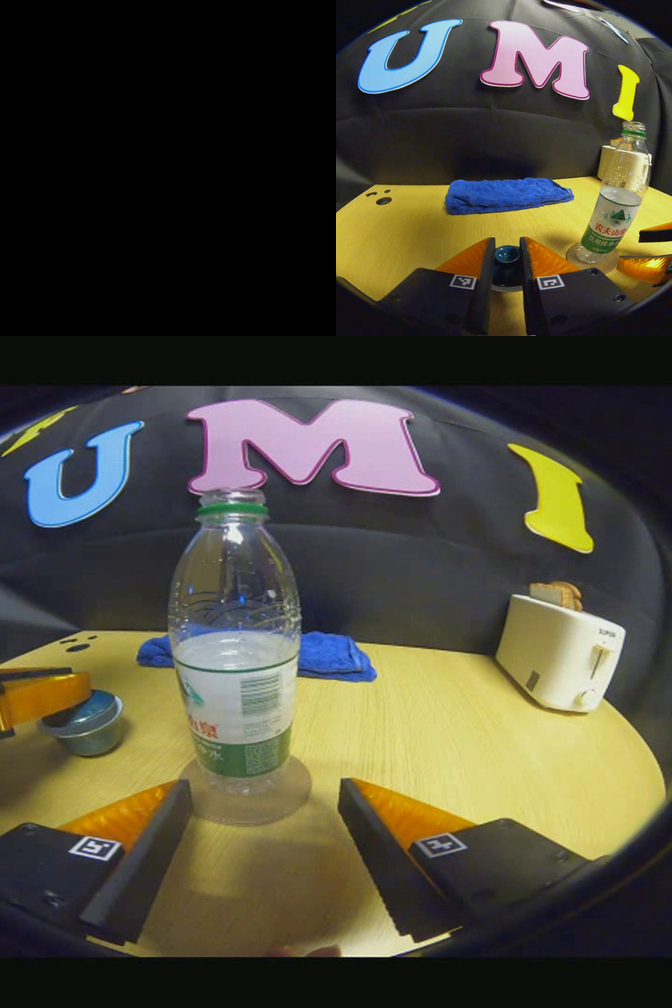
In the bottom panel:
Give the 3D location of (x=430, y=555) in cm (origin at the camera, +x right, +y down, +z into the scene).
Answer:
(19.0, -23.9, 44.8)

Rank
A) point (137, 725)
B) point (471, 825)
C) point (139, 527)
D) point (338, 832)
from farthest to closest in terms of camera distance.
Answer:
1. point (139, 527)
2. point (137, 725)
3. point (338, 832)
4. point (471, 825)

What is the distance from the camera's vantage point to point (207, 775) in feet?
0.534

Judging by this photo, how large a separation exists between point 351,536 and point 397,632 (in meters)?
0.227

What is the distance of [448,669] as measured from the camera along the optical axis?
1.591ft

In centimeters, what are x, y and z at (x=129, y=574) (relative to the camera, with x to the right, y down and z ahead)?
(-40.2, -24.7, 43.0)

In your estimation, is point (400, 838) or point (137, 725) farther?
point (137, 725)

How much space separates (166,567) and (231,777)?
0.494 metres

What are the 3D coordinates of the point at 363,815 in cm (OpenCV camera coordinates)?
(1.6, 7.0, 10.9)

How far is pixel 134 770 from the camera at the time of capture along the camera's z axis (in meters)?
0.169

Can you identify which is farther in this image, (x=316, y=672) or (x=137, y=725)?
(x=316, y=672)

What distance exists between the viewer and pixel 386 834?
0.090 meters

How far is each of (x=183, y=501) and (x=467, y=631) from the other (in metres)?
0.616

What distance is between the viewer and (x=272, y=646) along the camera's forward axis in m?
0.129

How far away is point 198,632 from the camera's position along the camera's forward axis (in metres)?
0.114

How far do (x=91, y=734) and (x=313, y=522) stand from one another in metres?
0.453

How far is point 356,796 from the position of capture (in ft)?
0.420

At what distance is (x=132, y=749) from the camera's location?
0.629 ft

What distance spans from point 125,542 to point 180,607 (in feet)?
1.628

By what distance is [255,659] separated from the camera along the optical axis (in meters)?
0.126

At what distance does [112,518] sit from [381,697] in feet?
1.969

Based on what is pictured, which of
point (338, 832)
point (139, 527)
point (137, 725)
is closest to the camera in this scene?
point (338, 832)

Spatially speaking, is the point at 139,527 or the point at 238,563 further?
the point at 139,527
